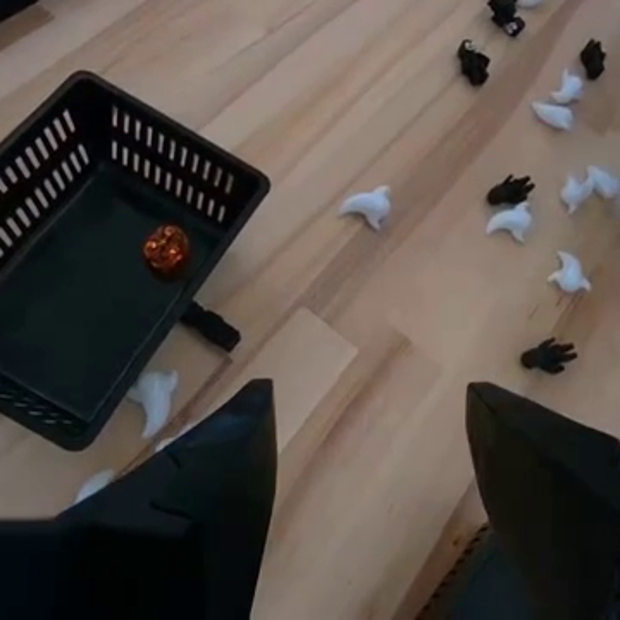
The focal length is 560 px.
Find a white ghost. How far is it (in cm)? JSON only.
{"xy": [371, 204], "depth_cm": 34.6}
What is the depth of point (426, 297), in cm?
34.4
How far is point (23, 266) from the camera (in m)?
0.289
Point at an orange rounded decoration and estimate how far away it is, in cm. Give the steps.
Position in the image: (167, 241)
Edges: (166, 226), (166, 276)
Apparent size = 276 - 226 = 50 px
Actual size ≈ 2.7 cm
Depth = focal length * actual size / apparent size = 560 * 2.7 / 50 = 30.2 cm
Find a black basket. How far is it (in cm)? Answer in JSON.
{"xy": [14, 298], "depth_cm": 28.3}
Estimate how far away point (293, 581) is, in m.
0.270
